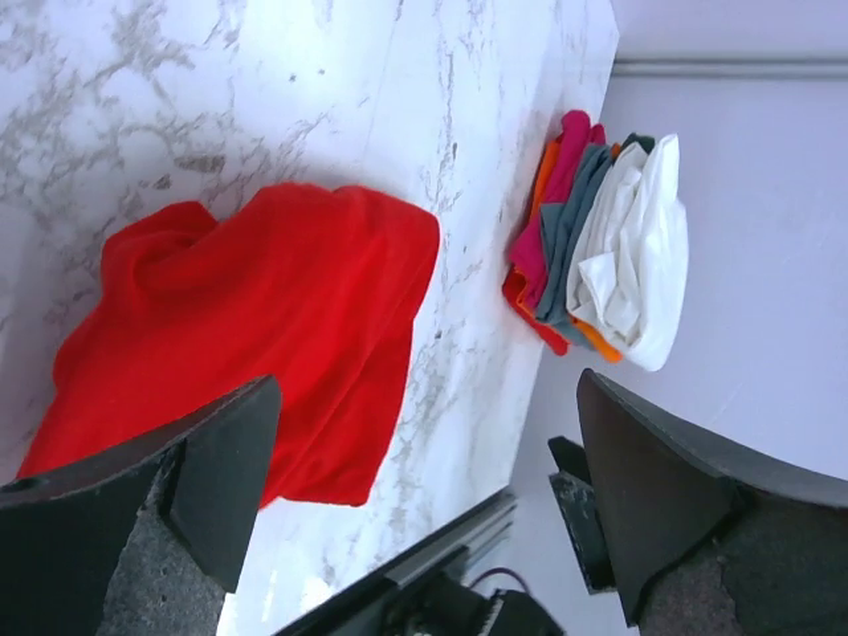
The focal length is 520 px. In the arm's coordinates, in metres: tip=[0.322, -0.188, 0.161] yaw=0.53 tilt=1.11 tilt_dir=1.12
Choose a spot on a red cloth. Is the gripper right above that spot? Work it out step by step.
Red cloth: pixel (301, 290)
Going straight down, the gripper lands at: (210, 325)
Offset right in the picture: about 0.049 m
Offset up in the picture: about -0.001 m
Picture right, in the arm's axes = (cos(yaw), sin(yaw)) = (cos(0.53), sin(0.53)) = (0.863, 0.506)
Picture up, in the arm's axes = (-sin(yaw), cos(yaw)) = (-0.506, 0.863)
Move = offset right * picture right + offset up * picture up = 0.049 * (0.863, 0.506) + (-0.001) * (-0.506, 0.863) = (0.043, 0.024) m
Goal = tip + move = (0.322, -0.188) + (0.043, 0.024) = (0.365, -0.164) m
Distance to move = sqrt(0.043^2 + 0.024^2) = 0.049 m
Lined up (within 0.02 m)? 0.049 >= 0.02, so no
